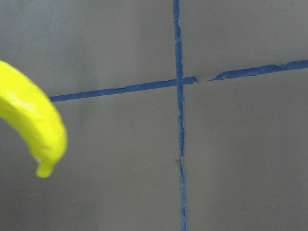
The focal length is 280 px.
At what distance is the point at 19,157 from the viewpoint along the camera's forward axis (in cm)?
50.8

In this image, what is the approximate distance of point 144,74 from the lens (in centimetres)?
41.8

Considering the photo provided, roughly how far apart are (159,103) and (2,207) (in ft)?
1.17

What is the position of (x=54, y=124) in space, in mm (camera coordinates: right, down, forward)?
(-86, 7, 243)

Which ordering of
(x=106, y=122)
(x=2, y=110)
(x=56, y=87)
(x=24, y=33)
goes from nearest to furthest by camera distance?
(x=2, y=110) → (x=106, y=122) → (x=56, y=87) → (x=24, y=33)

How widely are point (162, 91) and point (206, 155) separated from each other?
11.0 centimetres

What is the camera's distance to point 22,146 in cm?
50.8

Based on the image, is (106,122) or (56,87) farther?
(56,87)

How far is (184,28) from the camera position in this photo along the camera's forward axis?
0.40 meters

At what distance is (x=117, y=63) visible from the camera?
441 mm

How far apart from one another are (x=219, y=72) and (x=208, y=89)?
2.6 cm

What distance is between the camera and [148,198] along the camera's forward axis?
0.39 metres

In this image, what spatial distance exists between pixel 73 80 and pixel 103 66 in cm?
6.4

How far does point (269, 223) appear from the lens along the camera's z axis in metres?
0.33

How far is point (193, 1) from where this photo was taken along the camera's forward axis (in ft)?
1.31

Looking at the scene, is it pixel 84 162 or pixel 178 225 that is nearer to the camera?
pixel 178 225

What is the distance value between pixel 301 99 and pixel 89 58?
0.32 metres

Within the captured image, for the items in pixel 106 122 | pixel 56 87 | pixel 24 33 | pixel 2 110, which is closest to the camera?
pixel 2 110

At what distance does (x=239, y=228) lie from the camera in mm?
340

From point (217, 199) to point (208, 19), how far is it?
24.3cm

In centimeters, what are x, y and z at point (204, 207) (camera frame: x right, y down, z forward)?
(6.5, 11.8, 35.9)

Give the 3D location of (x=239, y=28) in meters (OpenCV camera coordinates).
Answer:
(0.113, -0.115, 0.367)

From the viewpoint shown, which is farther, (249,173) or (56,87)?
(56,87)
